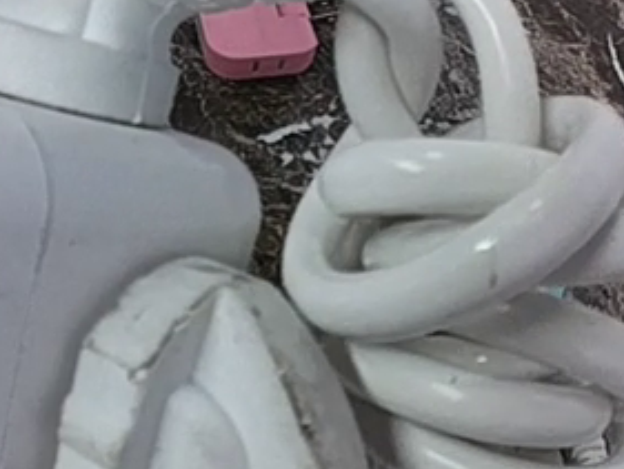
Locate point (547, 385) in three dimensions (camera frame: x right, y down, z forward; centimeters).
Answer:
(2.8, 1.8, 8.6)

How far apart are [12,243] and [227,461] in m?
0.031

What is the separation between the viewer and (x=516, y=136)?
0.284 feet

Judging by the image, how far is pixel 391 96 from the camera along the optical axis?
0.307 ft

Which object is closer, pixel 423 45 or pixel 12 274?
pixel 12 274

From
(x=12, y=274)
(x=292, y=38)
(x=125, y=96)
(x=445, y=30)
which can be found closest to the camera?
(x=12, y=274)

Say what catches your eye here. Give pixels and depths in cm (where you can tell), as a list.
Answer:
- white plug (214, 458): 7.6 cm
- thick coiled white cord (491, 281)

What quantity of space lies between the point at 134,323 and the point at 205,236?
17 millimetres

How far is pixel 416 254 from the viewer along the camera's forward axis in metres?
0.082

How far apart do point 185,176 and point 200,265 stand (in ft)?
0.034

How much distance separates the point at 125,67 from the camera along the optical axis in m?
0.084

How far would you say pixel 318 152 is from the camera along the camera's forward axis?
35.3cm

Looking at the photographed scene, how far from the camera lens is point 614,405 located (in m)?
0.091

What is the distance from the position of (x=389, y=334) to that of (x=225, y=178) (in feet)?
0.093

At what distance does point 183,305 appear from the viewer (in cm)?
7.7

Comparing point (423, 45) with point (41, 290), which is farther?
point (423, 45)

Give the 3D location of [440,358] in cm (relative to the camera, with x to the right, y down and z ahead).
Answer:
(1.5, 1.4, 8.7)

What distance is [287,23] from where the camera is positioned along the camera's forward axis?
14.62 inches
